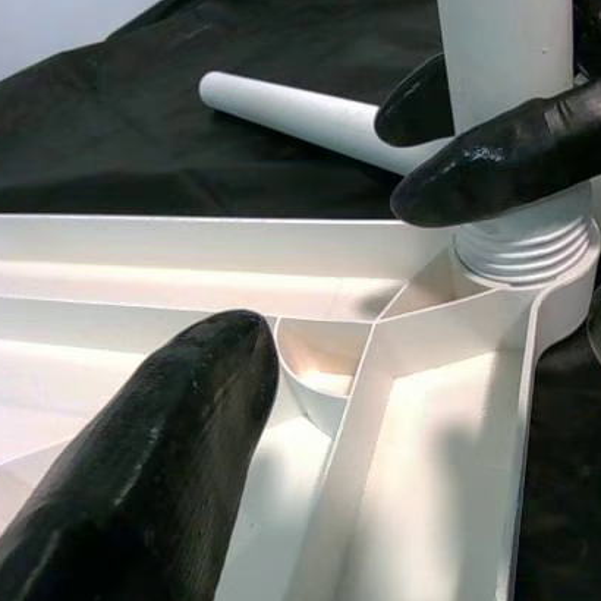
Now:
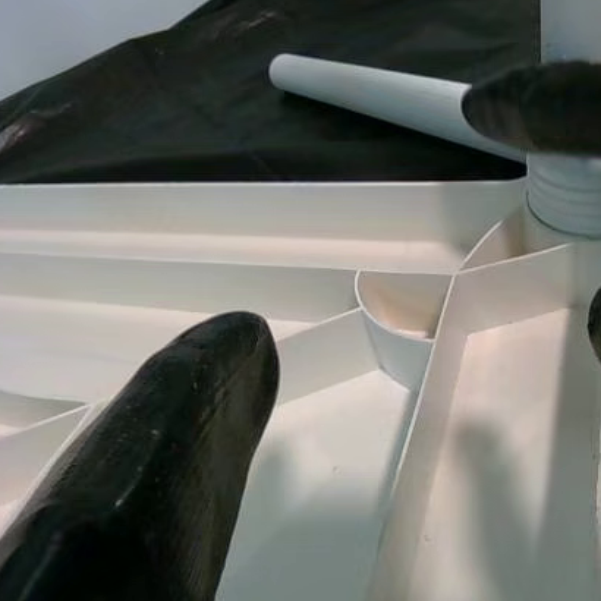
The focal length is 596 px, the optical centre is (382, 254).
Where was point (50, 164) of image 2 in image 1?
out of view
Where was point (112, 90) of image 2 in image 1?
[42, 104]
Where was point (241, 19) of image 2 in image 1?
[176, 31]
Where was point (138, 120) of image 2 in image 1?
[69, 136]
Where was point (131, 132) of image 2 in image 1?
[61, 149]
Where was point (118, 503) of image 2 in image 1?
on the gripper
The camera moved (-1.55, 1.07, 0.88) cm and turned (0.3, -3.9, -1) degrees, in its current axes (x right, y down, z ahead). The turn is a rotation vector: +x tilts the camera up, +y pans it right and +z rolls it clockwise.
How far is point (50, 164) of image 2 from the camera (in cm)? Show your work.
In image 1: out of view, so can't triangulate
Depth ≈ 38.3 cm
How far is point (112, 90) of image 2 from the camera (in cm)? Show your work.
In image 1: (42, 104)
Lens distortion: small
Corrected for the turn = (42, 104) rotated by (-0.3, 3.9, 1) degrees = (97, 107)
Parallax in y = 107 - 90 = 17 px
Pixels from centre = 107 - 254 = -147 px
Depth = (focal length * move down - pixels from centre * move ahead) / parallax = (596 * 1.07 - (-147) * 0.88) / 17 = (637.72 - (-129.36)) / 17 = 767.08 / 17 = 45.1 cm
